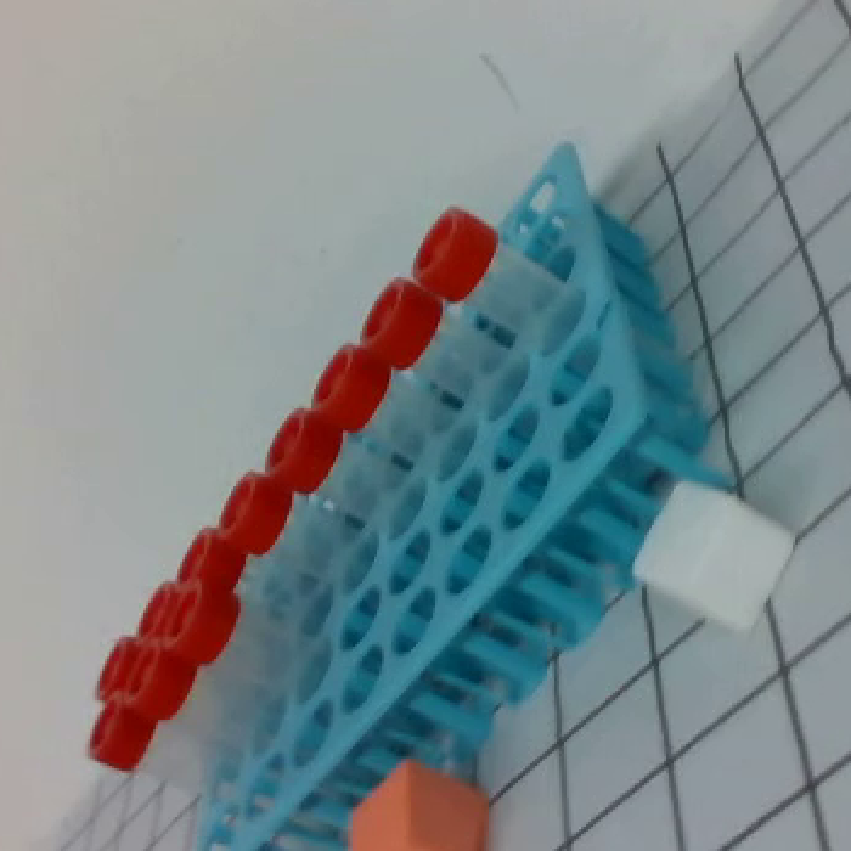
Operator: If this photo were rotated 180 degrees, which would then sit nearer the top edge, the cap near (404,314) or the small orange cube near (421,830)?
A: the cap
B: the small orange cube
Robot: B
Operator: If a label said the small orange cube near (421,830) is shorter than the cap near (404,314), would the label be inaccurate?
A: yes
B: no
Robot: A
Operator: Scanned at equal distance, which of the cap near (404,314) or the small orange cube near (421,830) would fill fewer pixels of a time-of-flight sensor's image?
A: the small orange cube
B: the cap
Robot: B
